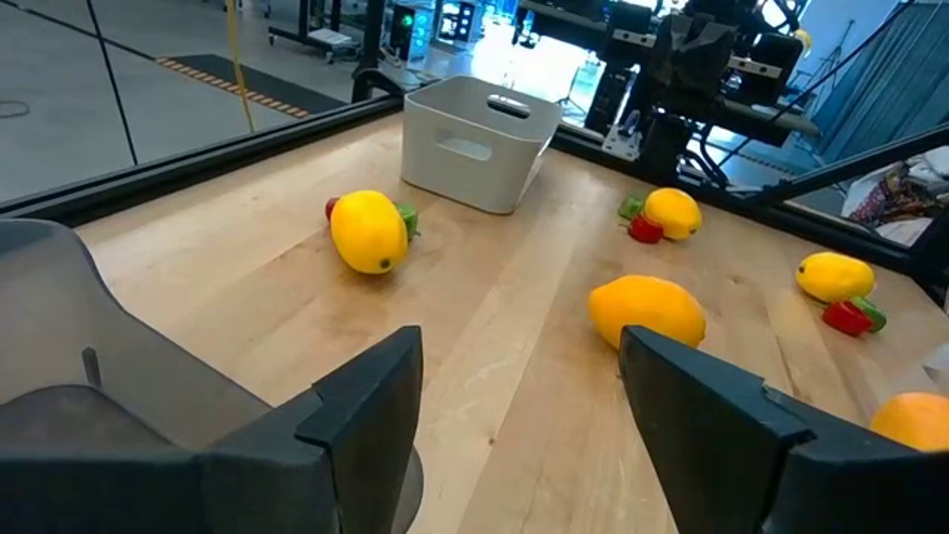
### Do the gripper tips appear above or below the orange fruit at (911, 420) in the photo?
above

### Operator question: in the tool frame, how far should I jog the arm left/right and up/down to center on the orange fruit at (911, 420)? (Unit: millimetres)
right: 250 millimetres, down: 127 millimetres

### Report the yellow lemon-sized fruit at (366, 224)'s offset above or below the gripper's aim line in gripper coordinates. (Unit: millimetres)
down: 25 millimetres

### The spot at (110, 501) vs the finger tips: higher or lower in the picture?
lower

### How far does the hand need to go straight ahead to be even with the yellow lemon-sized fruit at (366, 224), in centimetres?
21.7 centimetres

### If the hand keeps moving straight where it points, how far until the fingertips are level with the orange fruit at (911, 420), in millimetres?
144 millimetres

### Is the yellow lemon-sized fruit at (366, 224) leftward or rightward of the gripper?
left

